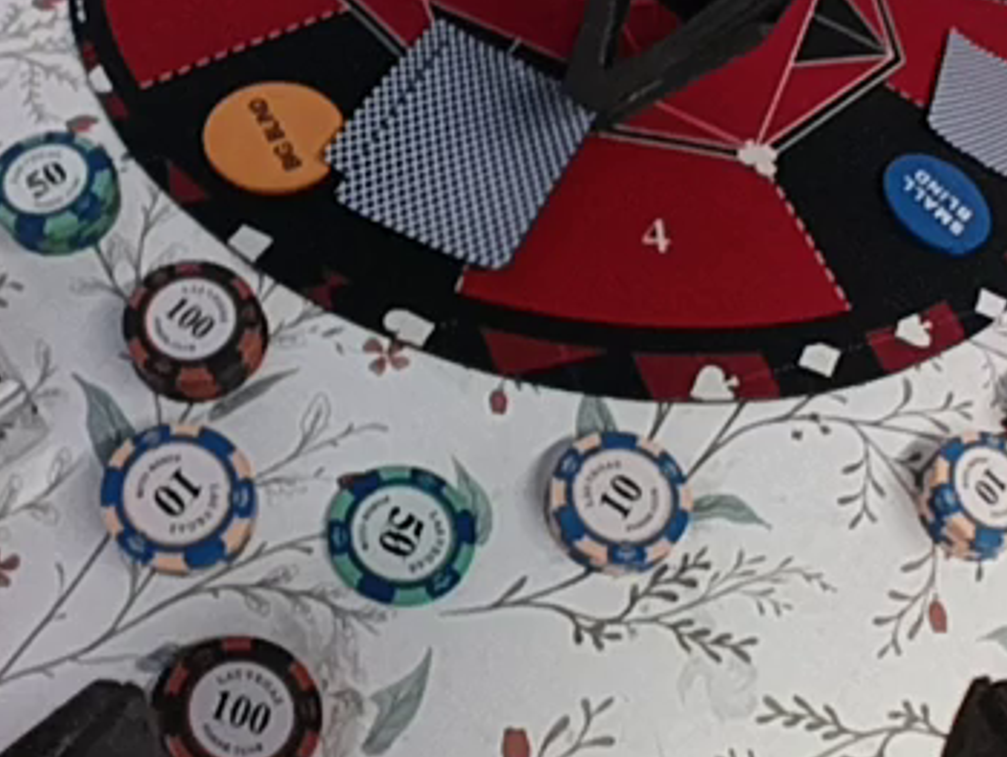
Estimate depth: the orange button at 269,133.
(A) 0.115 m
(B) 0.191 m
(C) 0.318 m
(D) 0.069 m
(C)

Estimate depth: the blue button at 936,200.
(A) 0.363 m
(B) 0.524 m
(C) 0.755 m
(A)

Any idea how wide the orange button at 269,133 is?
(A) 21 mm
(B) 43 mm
(B)

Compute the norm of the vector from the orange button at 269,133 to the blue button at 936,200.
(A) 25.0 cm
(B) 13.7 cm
(A)

